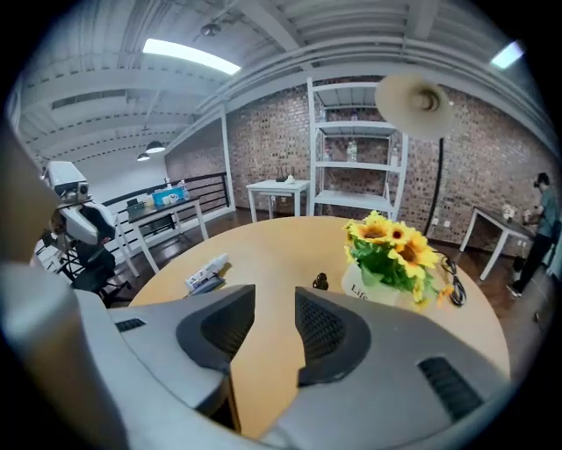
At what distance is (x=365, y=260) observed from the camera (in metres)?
0.190

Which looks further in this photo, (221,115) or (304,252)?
(221,115)

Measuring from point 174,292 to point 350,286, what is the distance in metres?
0.432

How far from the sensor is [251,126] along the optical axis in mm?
2397

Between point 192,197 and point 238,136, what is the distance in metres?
1.996

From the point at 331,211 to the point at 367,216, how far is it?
23.55 inches

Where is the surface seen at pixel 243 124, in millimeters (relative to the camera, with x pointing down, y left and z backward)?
(-2071, 732, -2471)

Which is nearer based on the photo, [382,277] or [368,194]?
[382,277]

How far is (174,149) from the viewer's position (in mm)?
4539

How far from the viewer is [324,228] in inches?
21.83

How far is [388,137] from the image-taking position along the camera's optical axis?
4.271 ft

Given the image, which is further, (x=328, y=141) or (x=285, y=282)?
(x=328, y=141)

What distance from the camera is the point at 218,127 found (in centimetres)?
287.5

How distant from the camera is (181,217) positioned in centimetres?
255.0

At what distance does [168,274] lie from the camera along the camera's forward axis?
0.330m

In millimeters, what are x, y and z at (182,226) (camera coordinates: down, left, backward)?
(139, 1980, -2411)

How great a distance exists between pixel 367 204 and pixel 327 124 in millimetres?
974
